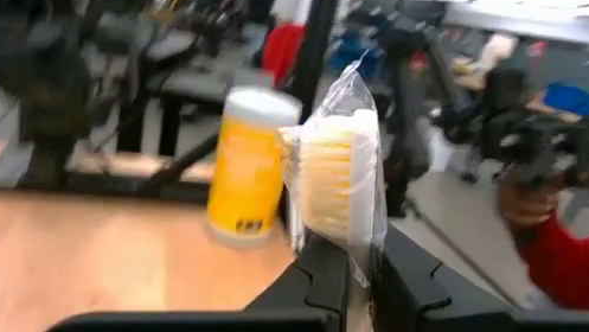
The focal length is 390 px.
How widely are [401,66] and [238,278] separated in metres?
0.479

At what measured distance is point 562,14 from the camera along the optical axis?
13.930 feet

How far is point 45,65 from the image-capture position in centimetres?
30.5

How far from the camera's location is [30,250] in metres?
0.472

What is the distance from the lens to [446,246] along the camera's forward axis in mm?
2518

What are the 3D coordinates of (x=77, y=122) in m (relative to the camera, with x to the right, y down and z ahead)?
(-0.312, -0.063, 0.567)

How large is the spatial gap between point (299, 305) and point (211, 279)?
18.33 inches

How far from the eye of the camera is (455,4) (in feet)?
16.004

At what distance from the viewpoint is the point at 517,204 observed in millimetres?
554

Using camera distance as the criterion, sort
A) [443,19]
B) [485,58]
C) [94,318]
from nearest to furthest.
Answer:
[94,318] → [485,58] → [443,19]

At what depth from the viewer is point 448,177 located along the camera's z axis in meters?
3.929

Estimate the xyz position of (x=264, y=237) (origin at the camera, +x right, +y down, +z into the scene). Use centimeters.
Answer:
(-4.5, 11.0, 59.6)

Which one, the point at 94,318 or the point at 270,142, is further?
the point at 270,142

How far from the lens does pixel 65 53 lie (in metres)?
0.318

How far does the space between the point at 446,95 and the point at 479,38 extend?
486.7cm

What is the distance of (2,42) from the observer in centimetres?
30.4

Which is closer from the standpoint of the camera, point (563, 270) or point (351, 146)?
point (351, 146)

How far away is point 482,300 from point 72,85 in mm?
360

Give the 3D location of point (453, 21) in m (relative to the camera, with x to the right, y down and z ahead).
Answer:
(2.119, -1.918, 4.956)

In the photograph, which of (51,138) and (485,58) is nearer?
(51,138)

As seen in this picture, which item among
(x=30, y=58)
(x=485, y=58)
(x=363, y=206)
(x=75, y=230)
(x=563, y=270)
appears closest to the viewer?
(x=363, y=206)

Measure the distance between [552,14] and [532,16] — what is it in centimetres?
21.0

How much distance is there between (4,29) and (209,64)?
1.228 meters
